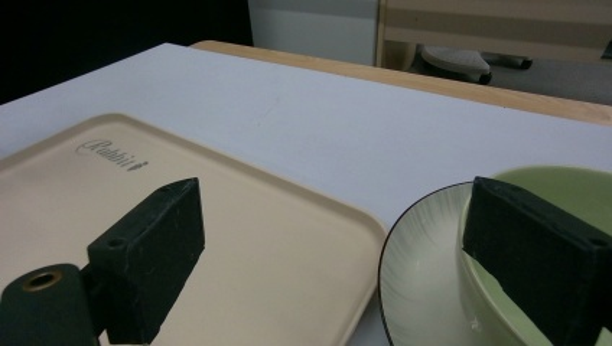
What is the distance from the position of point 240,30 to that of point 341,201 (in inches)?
51.73

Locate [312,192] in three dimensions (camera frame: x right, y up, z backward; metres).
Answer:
(0.006, -0.016, -0.251)

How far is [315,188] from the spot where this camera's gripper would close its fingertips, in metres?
0.154

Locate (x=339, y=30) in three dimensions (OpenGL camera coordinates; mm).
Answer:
(155, 640, -1411)

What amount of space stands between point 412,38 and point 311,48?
0.472m

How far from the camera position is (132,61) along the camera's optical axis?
560 mm

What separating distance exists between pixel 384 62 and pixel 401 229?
56.67 inches

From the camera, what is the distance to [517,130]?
1.022 ft

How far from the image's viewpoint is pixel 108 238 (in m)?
0.062

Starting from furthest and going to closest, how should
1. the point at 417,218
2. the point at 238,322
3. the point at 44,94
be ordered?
the point at 44,94 > the point at 417,218 > the point at 238,322

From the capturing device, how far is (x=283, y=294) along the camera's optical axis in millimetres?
192

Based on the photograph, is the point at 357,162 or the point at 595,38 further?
the point at 595,38

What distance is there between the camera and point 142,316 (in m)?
0.063

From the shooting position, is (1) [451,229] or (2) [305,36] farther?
(2) [305,36]

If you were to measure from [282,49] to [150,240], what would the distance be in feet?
5.441

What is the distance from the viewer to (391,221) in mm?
233

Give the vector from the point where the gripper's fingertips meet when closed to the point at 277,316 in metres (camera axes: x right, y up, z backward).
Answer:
(-0.025, -0.077, -0.070)

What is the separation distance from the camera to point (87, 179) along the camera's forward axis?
0.972ft

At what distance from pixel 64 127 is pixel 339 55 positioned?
1.289m

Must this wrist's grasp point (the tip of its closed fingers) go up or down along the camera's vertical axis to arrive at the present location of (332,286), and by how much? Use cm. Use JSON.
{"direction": "down", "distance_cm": 6.4}

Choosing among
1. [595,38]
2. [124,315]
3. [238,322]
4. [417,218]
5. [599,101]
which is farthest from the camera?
[599,101]

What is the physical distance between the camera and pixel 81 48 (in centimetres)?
88.8

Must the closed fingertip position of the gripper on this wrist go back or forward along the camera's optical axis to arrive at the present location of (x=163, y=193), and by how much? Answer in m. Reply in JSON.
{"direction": "back", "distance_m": 0.031}

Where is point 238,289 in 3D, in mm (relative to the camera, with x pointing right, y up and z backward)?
(-42, -74, -197)

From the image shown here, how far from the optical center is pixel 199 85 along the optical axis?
45.2 cm

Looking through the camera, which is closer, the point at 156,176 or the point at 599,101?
the point at 156,176

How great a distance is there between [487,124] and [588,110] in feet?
0.486
